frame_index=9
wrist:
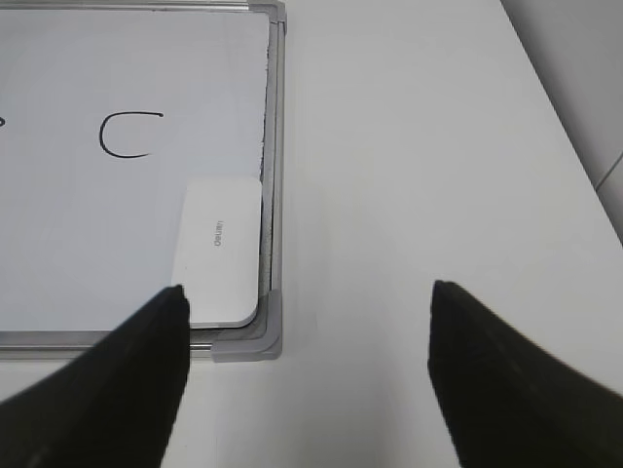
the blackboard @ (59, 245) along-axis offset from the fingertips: 9.6in
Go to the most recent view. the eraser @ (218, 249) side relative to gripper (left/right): left
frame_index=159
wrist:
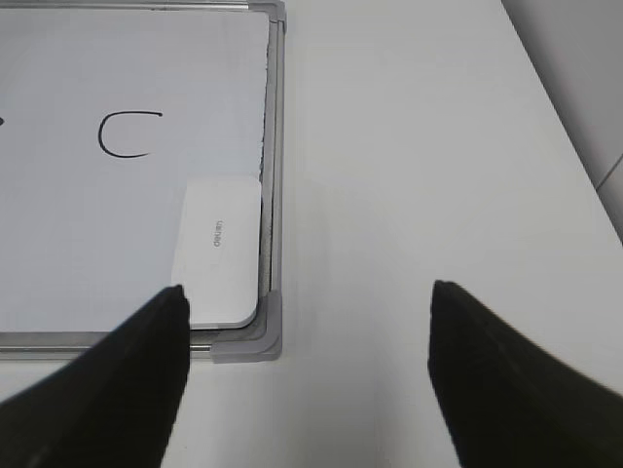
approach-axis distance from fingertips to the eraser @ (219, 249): 8.3in
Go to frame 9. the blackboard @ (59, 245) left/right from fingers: 7.6in to the left
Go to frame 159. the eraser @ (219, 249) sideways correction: 2.5in to the left
